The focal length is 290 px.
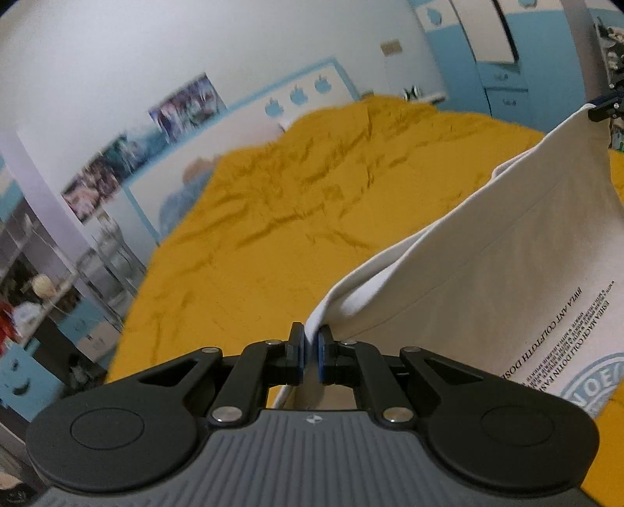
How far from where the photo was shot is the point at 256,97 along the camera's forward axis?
155.4 cm

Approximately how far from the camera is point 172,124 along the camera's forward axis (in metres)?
1.521

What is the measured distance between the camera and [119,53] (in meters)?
1.164

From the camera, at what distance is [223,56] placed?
1405 millimetres

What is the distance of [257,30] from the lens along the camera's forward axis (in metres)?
1.370

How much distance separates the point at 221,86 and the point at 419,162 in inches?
55.44

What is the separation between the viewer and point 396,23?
151.6cm

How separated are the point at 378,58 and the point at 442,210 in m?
1.718

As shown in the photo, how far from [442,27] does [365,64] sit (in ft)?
2.232

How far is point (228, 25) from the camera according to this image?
1.305 metres

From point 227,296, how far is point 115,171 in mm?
1552

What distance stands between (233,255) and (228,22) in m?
1.564

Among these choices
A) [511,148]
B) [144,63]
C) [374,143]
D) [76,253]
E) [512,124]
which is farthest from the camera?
[76,253]

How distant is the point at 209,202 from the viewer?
122.2 cm

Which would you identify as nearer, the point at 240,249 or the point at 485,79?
the point at 240,249

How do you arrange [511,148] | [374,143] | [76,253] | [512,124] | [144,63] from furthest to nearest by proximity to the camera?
[76,253] > [144,63] > [374,143] > [512,124] > [511,148]

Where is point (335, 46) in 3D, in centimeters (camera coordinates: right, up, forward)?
(13.4, 142.8, 153.5)

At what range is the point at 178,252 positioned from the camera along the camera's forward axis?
1027mm

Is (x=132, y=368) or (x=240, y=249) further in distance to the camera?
(x=240, y=249)

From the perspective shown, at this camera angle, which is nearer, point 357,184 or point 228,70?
point 357,184

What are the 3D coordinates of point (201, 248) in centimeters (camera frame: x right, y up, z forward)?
(-42.8, 5.1, 102.6)

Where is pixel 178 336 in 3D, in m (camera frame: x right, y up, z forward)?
(-0.343, -0.185, 0.648)

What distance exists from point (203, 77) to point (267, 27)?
52.0 cm
